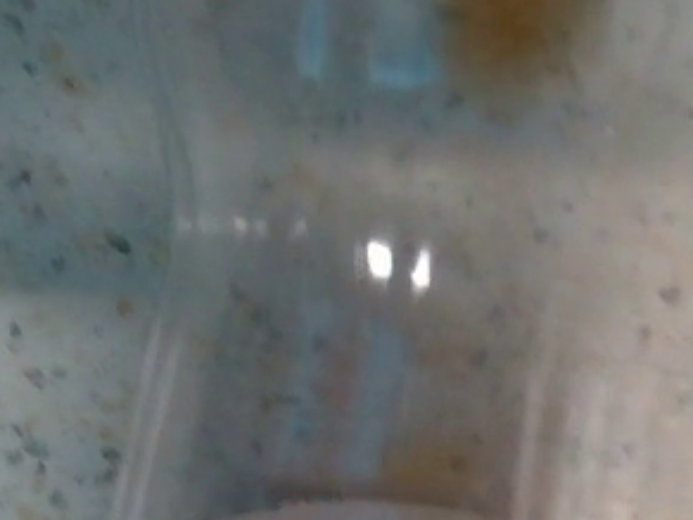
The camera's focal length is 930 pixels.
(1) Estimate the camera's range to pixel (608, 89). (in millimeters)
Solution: 126 mm
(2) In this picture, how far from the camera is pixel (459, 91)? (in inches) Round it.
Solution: 5 in
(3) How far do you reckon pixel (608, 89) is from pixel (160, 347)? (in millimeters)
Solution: 72 mm
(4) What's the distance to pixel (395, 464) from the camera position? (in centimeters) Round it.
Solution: 14 cm
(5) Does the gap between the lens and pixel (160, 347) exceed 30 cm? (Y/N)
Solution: N
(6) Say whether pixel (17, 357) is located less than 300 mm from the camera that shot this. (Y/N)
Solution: Y
